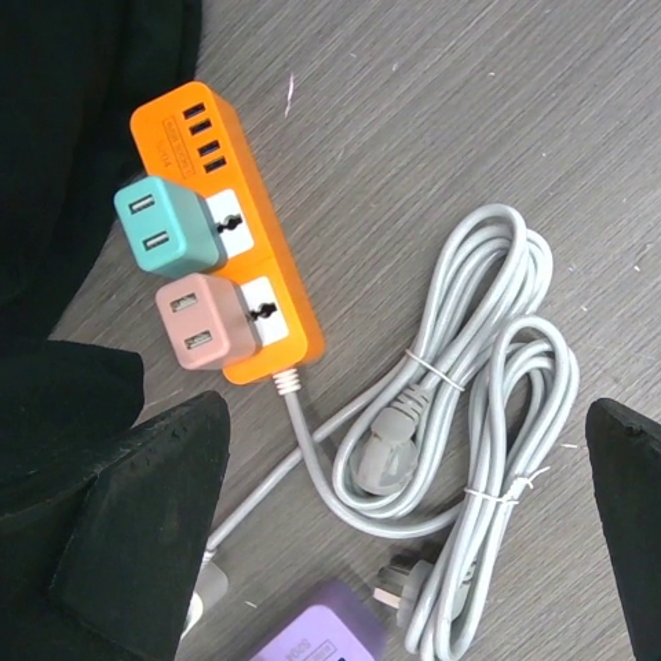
end effector to the orange power strip axial	201 mm
the orange power strip side relative to gripper (left/right)	Left
